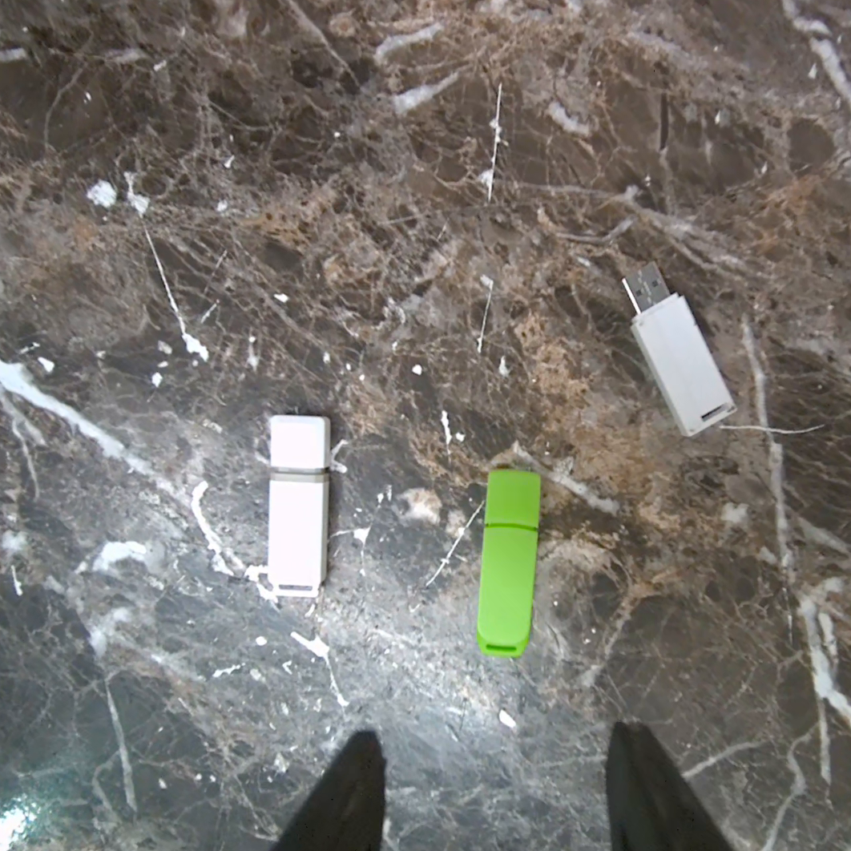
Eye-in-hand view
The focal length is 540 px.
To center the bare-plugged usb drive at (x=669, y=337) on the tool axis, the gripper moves 5 centimetres right and 4 centimetres up.
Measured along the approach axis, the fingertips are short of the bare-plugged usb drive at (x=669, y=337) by 11 centimetres.
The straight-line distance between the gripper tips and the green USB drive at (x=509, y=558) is 9 centimetres.
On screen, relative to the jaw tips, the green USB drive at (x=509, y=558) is higher.
